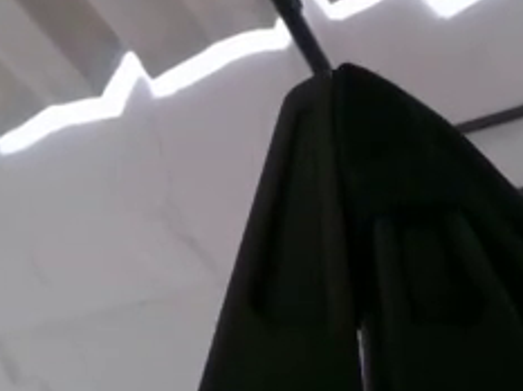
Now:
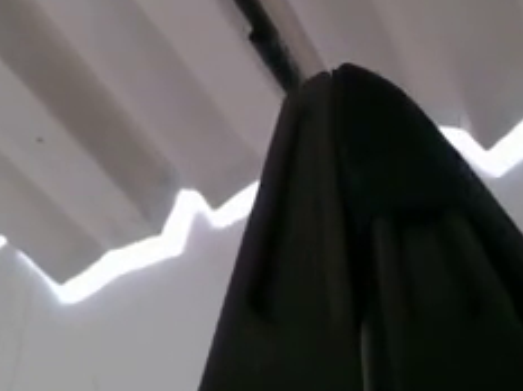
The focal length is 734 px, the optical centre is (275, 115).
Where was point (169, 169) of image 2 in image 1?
[108, 31]
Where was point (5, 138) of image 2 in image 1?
out of view
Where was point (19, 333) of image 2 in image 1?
out of view
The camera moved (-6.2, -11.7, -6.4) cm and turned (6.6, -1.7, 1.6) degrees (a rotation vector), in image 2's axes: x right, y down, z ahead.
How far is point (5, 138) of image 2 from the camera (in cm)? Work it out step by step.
Match in image 1: out of view, so can't triangulate
Depth by eye ≈ 133.6 cm
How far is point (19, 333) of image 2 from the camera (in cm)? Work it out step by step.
Match in image 1: out of view, so can't triangulate
Depth by eye ≈ 163.6 cm
